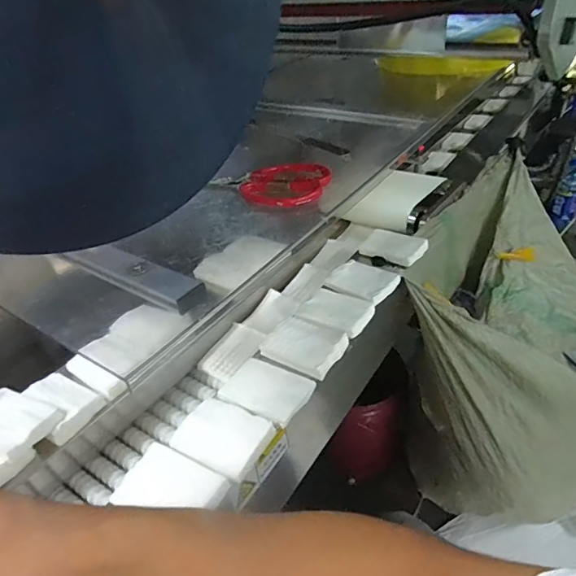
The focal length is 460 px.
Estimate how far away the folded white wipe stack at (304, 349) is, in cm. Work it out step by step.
Opposite edges: (271, 332), (338, 361)
Physical span ≈ 9.9 cm
Span in the image = √((338 - 271)² + (361 - 332)²) = 73 px
Depth = focal length × physical span / span in the image = 460 × 9.9 / 73 = 62.4 cm
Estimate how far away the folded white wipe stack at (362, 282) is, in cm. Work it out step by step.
Opposite edges: (333, 271), (393, 292)
Physical span ≈ 10.3 cm
Span in the image = √((393 - 333)² + (292 - 271)²) = 64 px
Depth = focal length × physical span / span in the image = 460 × 10.3 / 64 = 74.0 cm
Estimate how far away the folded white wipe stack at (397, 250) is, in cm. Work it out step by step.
Opposite edges: (363, 242), (423, 255)
Physical span ≈ 10.8 cm
Span in the image = √((423 - 363)² + (255 - 242)²) = 61 px
Depth = focal length × physical span / span in the image = 460 × 10.8 / 61 = 81.4 cm
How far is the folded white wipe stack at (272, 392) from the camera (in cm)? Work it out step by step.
Opposite edges: (233, 375), (303, 406)
Physical span ≈ 9.4 cm
Span in the image = √((303 - 233)² + (406 - 375)²) = 77 px
Depth = focal length × physical span / span in the image = 460 × 9.4 / 77 = 56.2 cm
